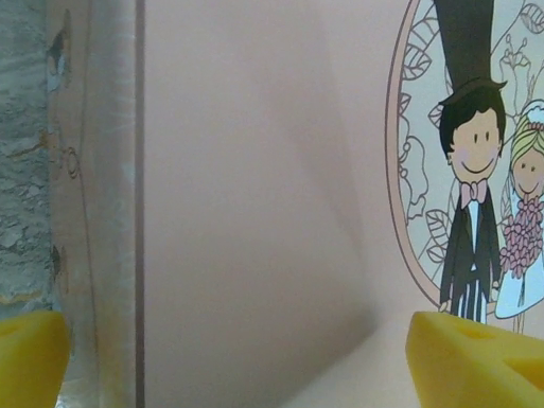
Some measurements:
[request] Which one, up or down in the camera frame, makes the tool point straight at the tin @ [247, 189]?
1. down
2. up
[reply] 2
